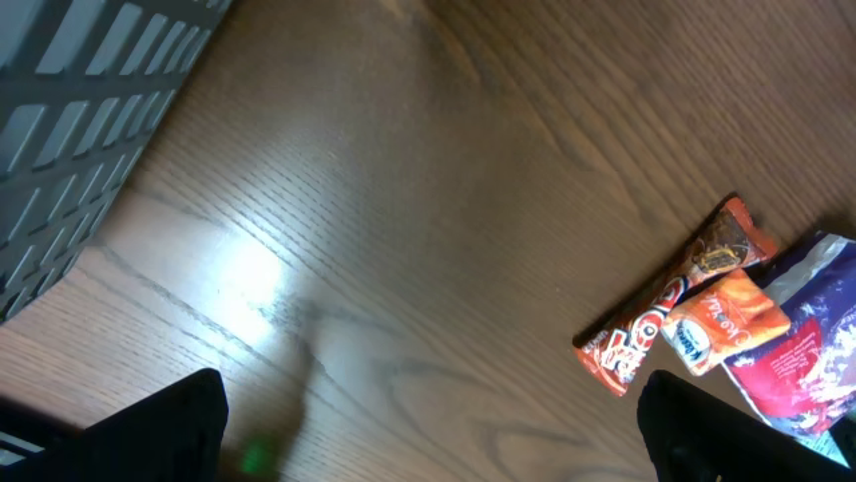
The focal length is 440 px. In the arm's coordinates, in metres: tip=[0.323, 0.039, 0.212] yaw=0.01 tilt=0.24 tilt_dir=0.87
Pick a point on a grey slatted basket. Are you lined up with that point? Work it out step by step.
Grey slatted basket: pixel (99, 55)
Going straight down, the gripper lands at: (380, 203)
Gap right in the image ~ -0.094 m
Gap up in the image ~ 0.078 m
Image right, in the arm's axes = (cos(yaw), sin(yaw)) = (cos(0.01), sin(0.01)) = (1.000, 0.010)
Image up, in the arm's axes = (-sin(yaw), cos(yaw)) = (-0.010, 1.000)
Move = gap right * image right + gap up * image up = -0.094 * (1.000, 0.010) + 0.078 * (-0.010, 1.000) = (-0.095, 0.077) m
Target = tip + move = (0.323, 0.039) + (-0.095, 0.077) = (0.228, 0.116) m
Length of the move = sqrt((-0.095)**2 + 0.077**2) = 0.122 m
Lined up (within 0.02 m)? 0.122 >= 0.02, so no
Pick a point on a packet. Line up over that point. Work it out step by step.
Packet: pixel (729, 247)
Going straight down, the gripper lands at: (380, 203)
Gap right in the image ~ 0.258 m
Gap up in the image ~ -0.031 m
Image right, in the arm's axes = (cos(yaw), sin(yaw)) = (cos(0.01), sin(0.01)) = (1.000, 0.010)
Image up, in the arm's axes = (-sin(yaw), cos(yaw)) = (-0.010, 1.000)
Move = gap right * image right + gap up * image up = 0.258 * (1.000, 0.010) + (-0.031) * (-0.010, 1.000) = (0.258, -0.028) m
Target = tip + move = (0.323, 0.039) + (0.258, -0.028) = (0.581, 0.011) m
Length of the move = sqrt(0.258**2 + (-0.028)**2) = 0.260 m
Lined up before the move (within 0.02 m)? 0.260 >= 0.02, so no
